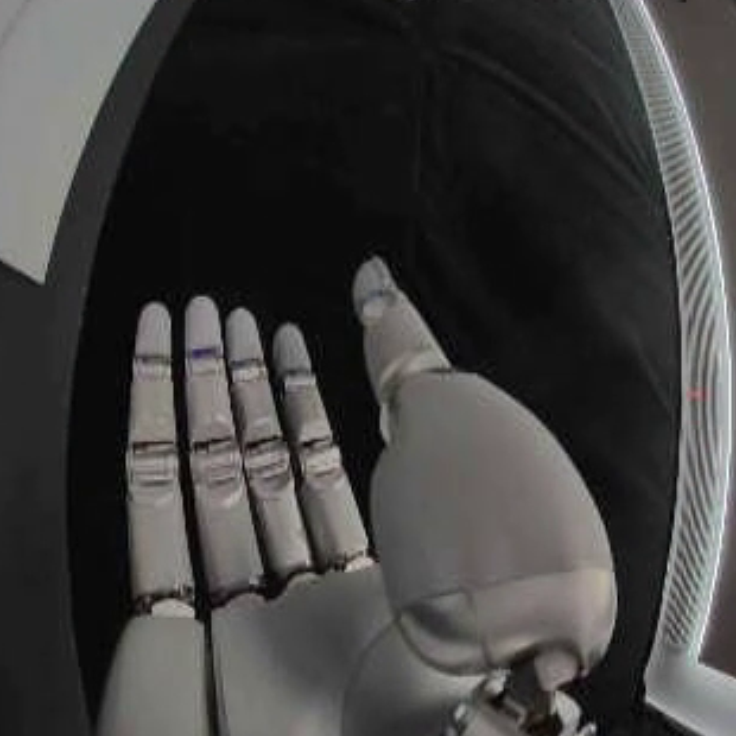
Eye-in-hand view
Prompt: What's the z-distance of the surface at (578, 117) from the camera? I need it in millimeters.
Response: Roughly 847 millimeters from the viewpoint.

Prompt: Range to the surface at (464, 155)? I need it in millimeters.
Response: The depth is 730 millimeters.

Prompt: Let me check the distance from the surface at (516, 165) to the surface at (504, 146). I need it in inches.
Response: Estimated: 2.2 inches.

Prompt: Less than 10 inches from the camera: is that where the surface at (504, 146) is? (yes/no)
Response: no

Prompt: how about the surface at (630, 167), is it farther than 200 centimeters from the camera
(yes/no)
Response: no

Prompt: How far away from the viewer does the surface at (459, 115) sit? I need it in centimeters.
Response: I'd say 74.4 centimeters.

